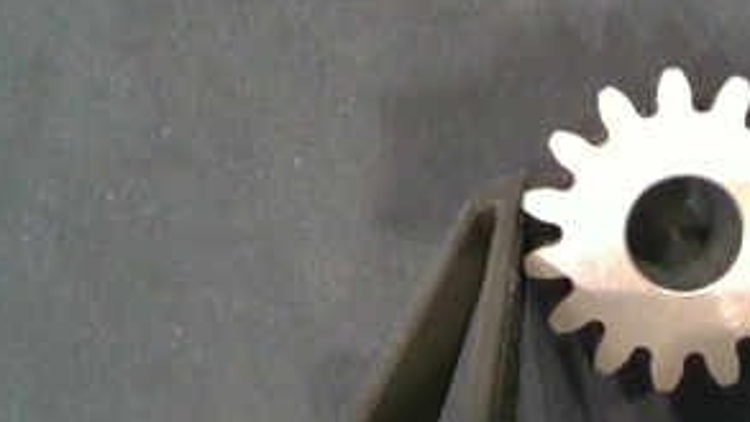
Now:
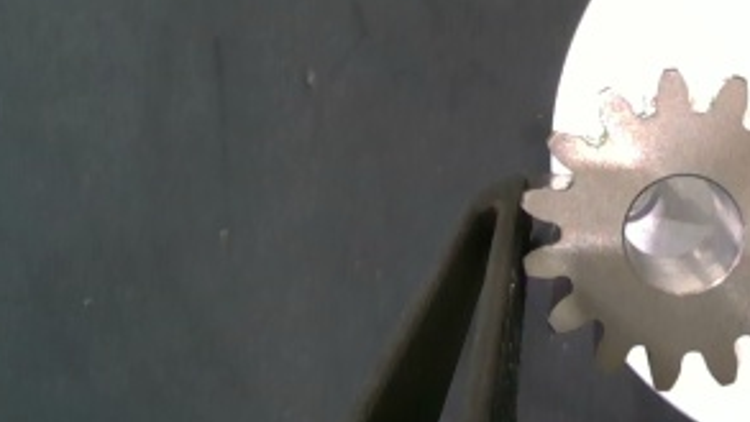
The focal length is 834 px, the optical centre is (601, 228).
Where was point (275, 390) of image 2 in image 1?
out of view
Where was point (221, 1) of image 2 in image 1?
out of view
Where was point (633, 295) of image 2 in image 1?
moved
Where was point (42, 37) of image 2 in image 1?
out of view
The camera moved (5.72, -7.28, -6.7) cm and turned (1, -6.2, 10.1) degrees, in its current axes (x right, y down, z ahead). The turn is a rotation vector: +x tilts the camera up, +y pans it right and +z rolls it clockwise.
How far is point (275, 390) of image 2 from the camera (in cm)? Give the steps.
Same point in image 1: out of view, so can't triangulate
Depth ≈ 19.5 cm
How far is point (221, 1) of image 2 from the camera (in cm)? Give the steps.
Same point in image 1: out of view, so can't triangulate
Depth ≈ 18.4 cm
